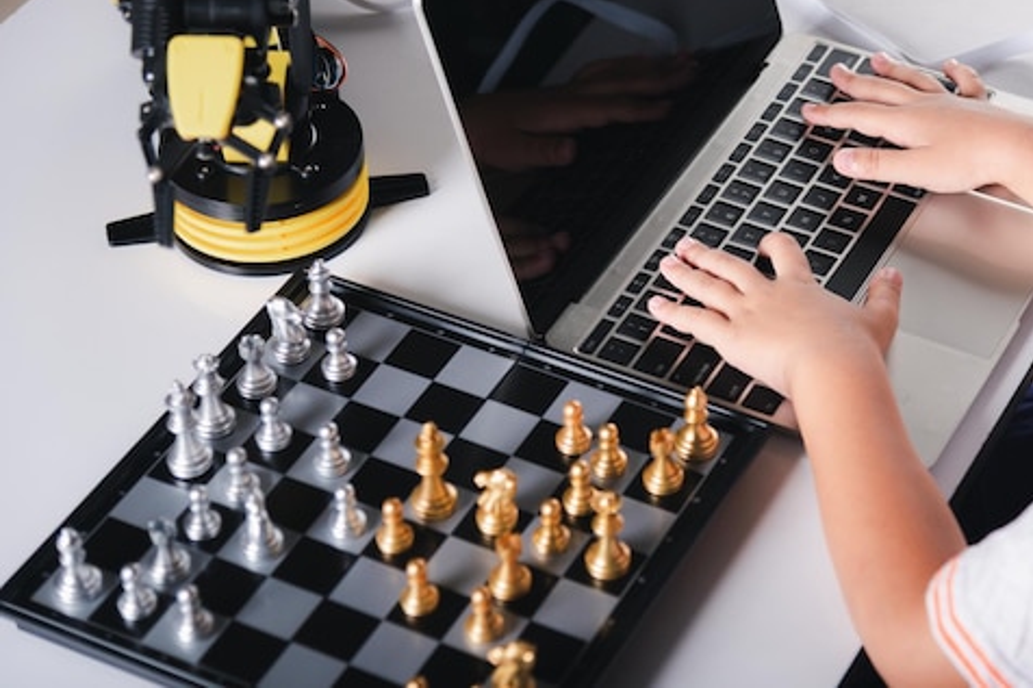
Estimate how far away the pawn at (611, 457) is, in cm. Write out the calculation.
Edge pixels: (613, 423), (602, 485)
Physical span ≈ 3.9 cm
Apparent span = √((613 − 602)² + (485 − 423)²) = 63 px
Focal length ≈ 1820 px
Depth = focal length × physical span ÷ apparent span = 1820 × 3.9 ÷ 63 = 112.7 cm
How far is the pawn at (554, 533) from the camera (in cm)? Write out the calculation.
Edge pixels: (549, 498), (549, 558)
Physical span ≈ 3.5 cm
Apparent span = 558 − 498 = 60 px
Depth = focal length × physical span ÷ apparent span = 1820 × 3.5 ÷ 60 = 106.2 cm
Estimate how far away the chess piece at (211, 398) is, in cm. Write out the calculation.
Edge pixels: (200, 356), (221, 438)
Physical span ≈ 5.3 cm
Apparent span = √((221 − 200)² + (438 − 356)²) = 85 px
Depth = focal length × physical span ÷ apparent span = 1820 × 5.3 ÷ 85 = 113.5 cm
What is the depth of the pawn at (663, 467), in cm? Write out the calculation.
Edge pixels: (670, 430), (655, 498)
Physical span ≈ 4.3 cm
Apparent span = √((670 − 655)² + (498 − 430)²) = 70 px
Depth = focal length × physical span ÷ apparent span = 1820 × 4.3 ÷ 70 = 111.8 cm
